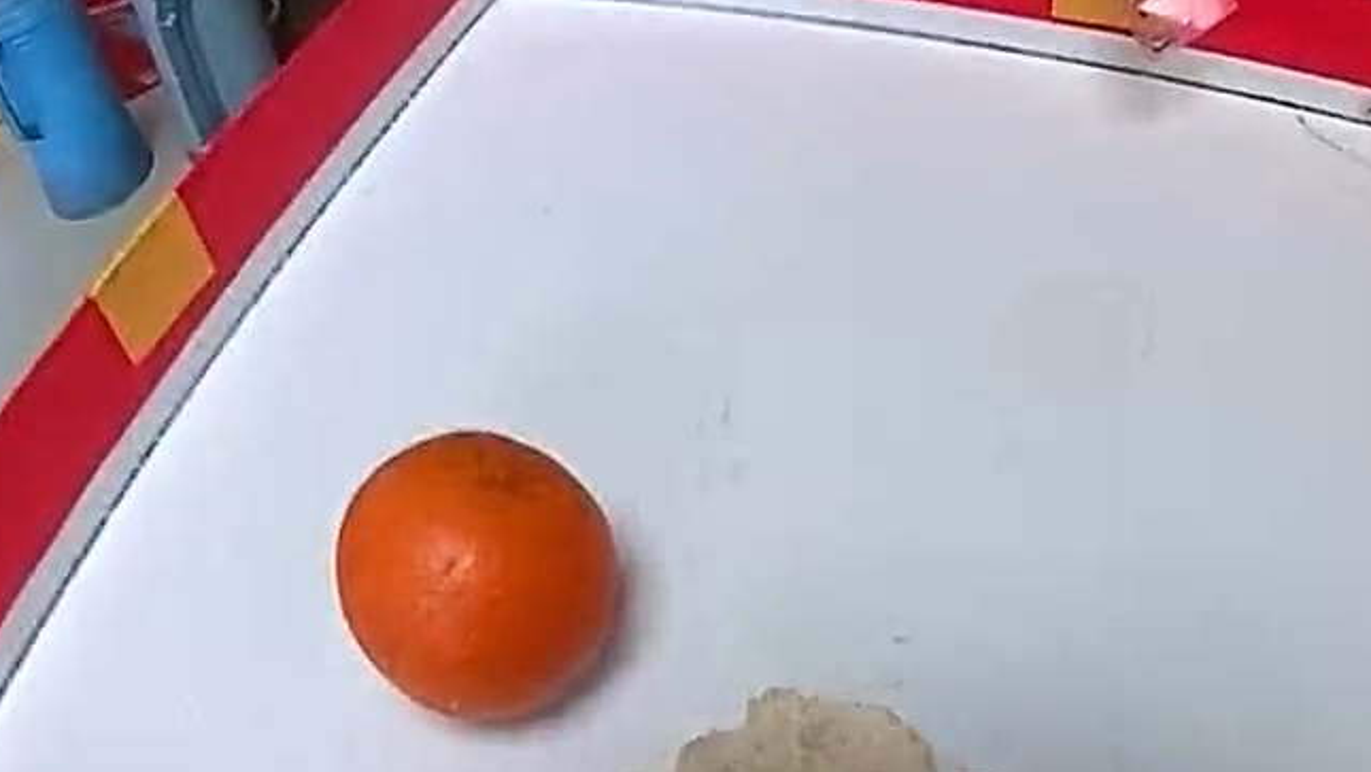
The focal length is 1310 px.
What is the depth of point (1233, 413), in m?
0.188
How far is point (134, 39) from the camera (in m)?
1.455
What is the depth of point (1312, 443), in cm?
18.4
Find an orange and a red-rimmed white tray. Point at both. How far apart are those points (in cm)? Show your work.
Orange: pixel (470, 549), depth: about 14.2 cm
Red-rimmed white tray: pixel (1202, 426), depth: about 18.6 cm
Difference in the image plane: about 9.7 cm
Depth difference = 18.6 - 14.2 = 4.4 cm
Distance = sqrt(difference in the image plane^2 + depth difference^2) = sqrt(9.7^2 + 4.4^2) = 10.7 cm
